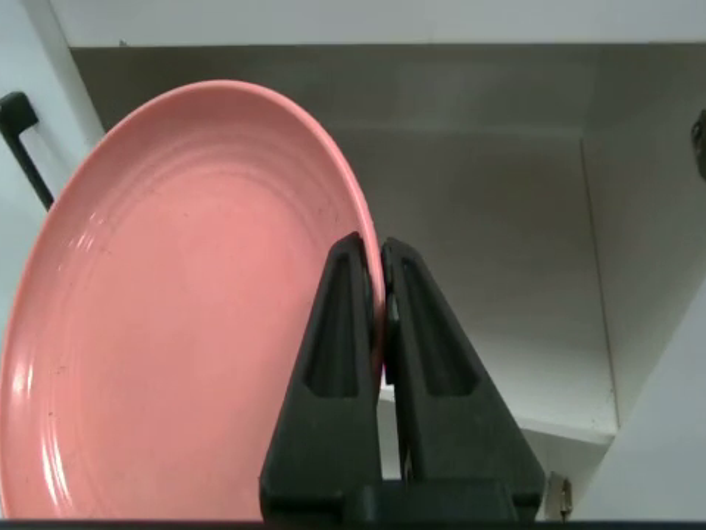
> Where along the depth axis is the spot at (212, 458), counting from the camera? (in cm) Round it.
Roughly 15 centimeters
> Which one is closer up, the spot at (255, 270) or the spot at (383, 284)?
The spot at (383, 284)
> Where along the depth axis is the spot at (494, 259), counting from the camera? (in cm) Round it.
Roughly 52 centimeters
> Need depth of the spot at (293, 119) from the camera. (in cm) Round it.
Roughly 13 centimeters
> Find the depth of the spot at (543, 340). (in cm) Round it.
Roughly 43 centimeters
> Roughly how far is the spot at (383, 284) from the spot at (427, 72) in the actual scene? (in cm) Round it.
Roughly 63 centimeters
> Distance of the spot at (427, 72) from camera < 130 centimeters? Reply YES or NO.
YES
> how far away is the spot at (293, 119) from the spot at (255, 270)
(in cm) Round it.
Roughly 5 centimeters
